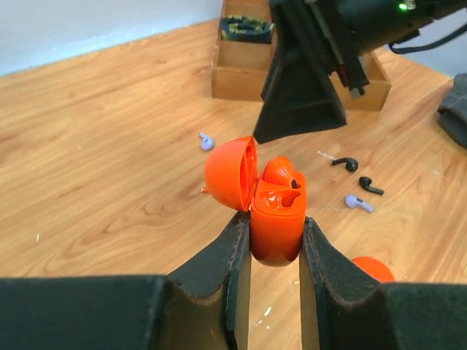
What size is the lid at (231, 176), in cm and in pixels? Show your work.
Physical span ≈ 2.7 cm
Edge pixels: (231, 140), (231, 207)
Span in the image = 207 - 140 = 67 px
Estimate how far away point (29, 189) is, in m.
0.342
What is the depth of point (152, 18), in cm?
63.3
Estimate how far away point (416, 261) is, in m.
0.339
